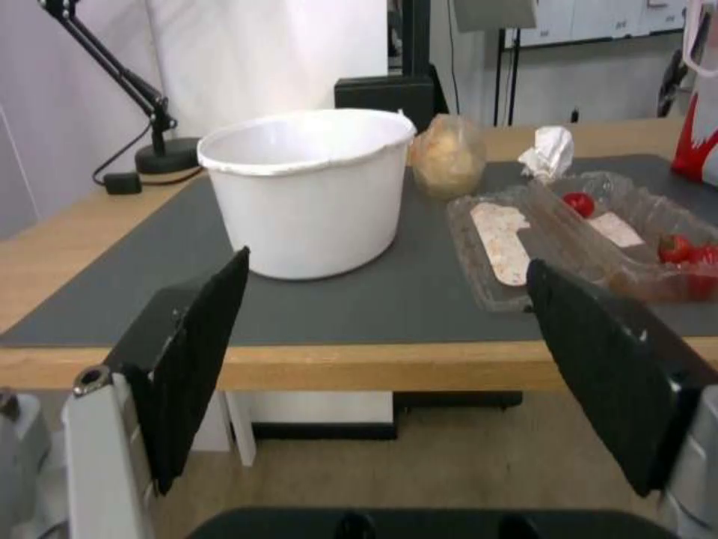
Where along the depth axis is the spot at pixel 444,162, counting from the camera, in meters? Use a full sentence. -> The spot at pixel 444,162 is at a depth of 0.481 meters.
Where along the depth axis is the spot at pixel 372,460, counting from the camera, in meters? Use a full sentence. -> The camera depth at the spot at pixel 372,460 is 1.195 meters.
Which is further off, the spot at pixel 345,457 or the spot at pixel 619,163? Use a full sentence. -> For the spot at pixel 345,457 versus the spot at pixel 619,163, the deeper object is the spot at pixel 345,457.
Need the farther of the spot at pixel 253,290 and the spot at pixel 292,400 from the camera. Use a full sentence. -> Comparing how far the spot at pixel 253,290 and the spot at pixel 292,400 are from the camera, the farther is the spot at pixel 292,400.
Camera distance of the spot at pixel 704,297, in meters? Use a full sentence. -> Looking through the camera, the spot at pixel 704,297 is about 0.284 meters away.
